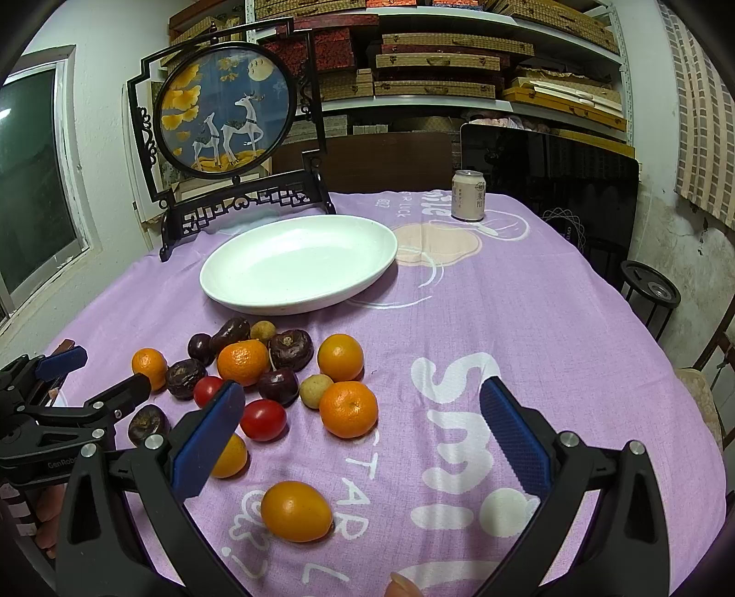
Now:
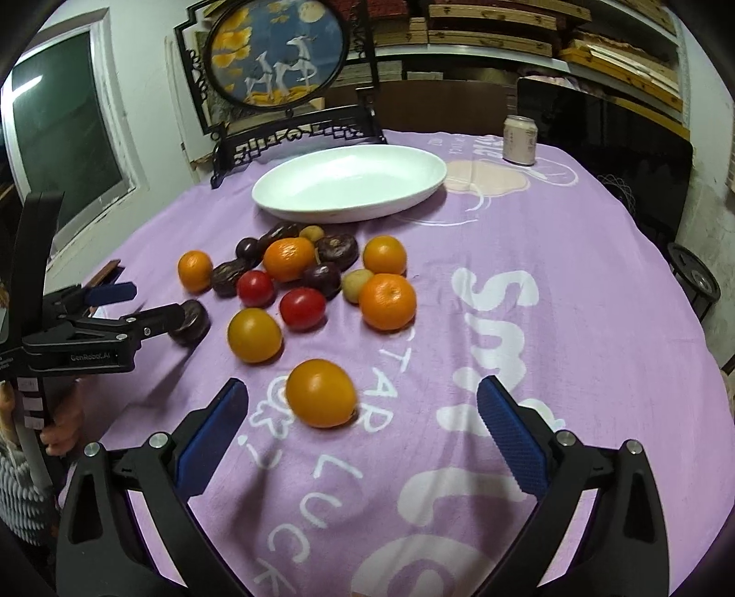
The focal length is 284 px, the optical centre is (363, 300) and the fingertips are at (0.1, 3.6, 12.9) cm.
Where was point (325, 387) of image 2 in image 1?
[299, 509]
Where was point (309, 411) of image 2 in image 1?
[288, 533]
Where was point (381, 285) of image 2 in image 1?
[340, 397]
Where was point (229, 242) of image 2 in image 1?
[181, 330]
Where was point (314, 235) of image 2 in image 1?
[266, 332]
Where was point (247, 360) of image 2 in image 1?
[216, 476]
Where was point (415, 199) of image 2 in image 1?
[367, 282]
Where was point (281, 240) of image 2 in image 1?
[233, 345]
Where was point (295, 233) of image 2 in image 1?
[246, 331]
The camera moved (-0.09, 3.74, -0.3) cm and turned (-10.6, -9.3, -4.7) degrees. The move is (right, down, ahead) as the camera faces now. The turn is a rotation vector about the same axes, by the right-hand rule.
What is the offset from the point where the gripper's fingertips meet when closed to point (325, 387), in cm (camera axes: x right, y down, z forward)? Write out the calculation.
Same point in image 1: (299, 509)
Lens distortion: too large to triangulate
Depth ≈ 13.0 cm
Right of the camera ≈ -1.8 cm
Down from the camera ≈ 4.2 cm
From the fingertips = (right, down, depth) − fingertips = (-1.8, 4.2, 13.0) − (0.1, 3.6, 12.9) = (-1.9, 0.6, 0.1) cm
If I closed now, would that point be between the fingertips? yes
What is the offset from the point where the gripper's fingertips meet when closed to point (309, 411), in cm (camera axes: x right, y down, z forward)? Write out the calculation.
Same point in image 1: (288, 533)
Lens distortion: too large to triangulate
Depth ≈ 12.8 cm
Right of the camera ≈ -2.6 cm
Down from the camera ≈ 5.4 cm
From the fingertips = (right, down, depth) − fingertips = (-2.6, 5.4, 12.8) − (0.1, 3.6, 12.9) = (-2.7, 1.8, -0.1) cm
If I closed now, would that point be between the fingertips? maybe
